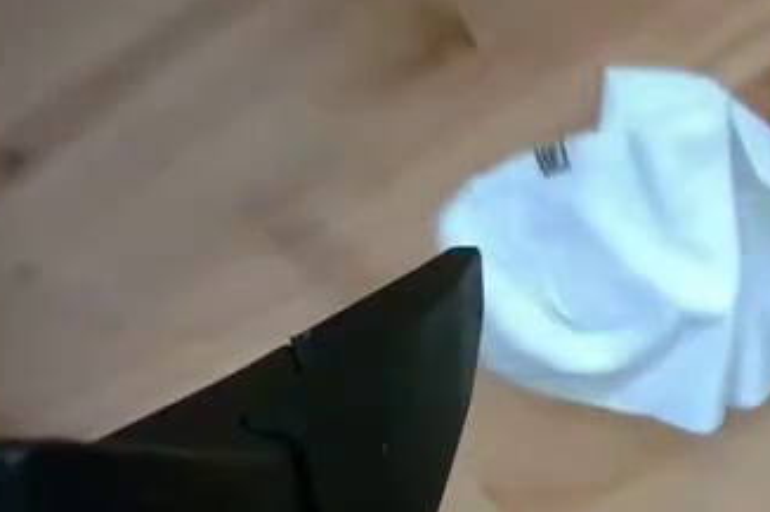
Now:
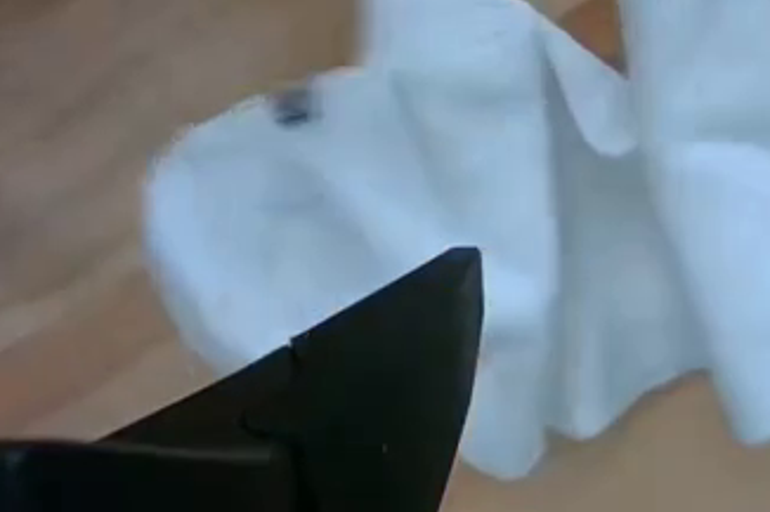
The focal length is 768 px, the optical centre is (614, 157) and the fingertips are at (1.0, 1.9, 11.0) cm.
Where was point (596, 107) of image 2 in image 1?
[766, 154]
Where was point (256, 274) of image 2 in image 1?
[529, 281]
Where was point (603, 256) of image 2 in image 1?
[766, 263]
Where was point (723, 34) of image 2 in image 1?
out of view
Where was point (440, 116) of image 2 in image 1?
[657, 163]
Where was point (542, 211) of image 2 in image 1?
[729, 229]
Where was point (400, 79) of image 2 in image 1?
[627, 138]
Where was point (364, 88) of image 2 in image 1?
[601, 145]
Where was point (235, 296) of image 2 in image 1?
[512, 299]
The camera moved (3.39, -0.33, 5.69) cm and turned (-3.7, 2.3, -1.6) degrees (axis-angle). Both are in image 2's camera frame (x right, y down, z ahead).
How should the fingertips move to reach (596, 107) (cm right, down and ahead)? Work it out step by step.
Match in image 1: (766, 154)
Lens distortion: small
Corrected for the turn = (766, 154) rotated by (3.7, -2.3, 1.6) degrees = (735, 108)
Parallax in x = 735 - 596 = 139 px
Pixels from centre = 735 - 614 = 121 px
Depth = (focal length · move right - pixels from centre · move ahead) / parallax = (768 · 3.39 - 121 · 5.69) / 139 = (2603.52 - 688.49) / 139 = 1915.03 / 139 = 13.8 cm
Right of the camera = (x - centre x) · depth / focal length = (596 - 614) · 13.8 / 768 = -0.3 cm
Down from the camera = (y - centre y) · depth / focal length = (107 - 157) · 13.8 / 768 = -0.9 cm
Offset = (right, down, depth) - fingertips = (-0.3, -0.9, 13.8) - (1.0, 1.9, 11.0) = (-1.3, -2.8, 2.8) cm
Between the fingers? no
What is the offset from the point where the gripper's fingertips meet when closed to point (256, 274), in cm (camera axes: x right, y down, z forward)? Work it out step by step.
Match in image 1: (529, 281)
Lens distortion: small
Corrected for the turn = (529, 281) rotated by (3.7, -2.3, 1.6) degrees = (496, 228)
Parallax in x = 496 - 256 = 240 px
Pixels from centre = 496 - 614 = -118 px
Depth = (focal length · move right - pixels from centre · move ahead) / parallax = (768 · 3.39 - (-118) · 5.69) / 240 = (2603.52 - (-671.42)) / 240 = 3274.94 / 240 = 13.6 cm
Right of the camera = (x - centre x) · depth / focal length = (256 - 614) · 13.6 / 768 = -6.3 cm
Down from the camera = (y - centre y) · depth / focal length = (274 - 157) · 13.6 / 768 = 2.1 cm
Offset = (right, down, depth) - fingertips = (-6.3, 2.1, 13.6) - (1.0, 1.9, 11.0) = (-7.3, 0.2, 2.6) cm
Between the fingers? no
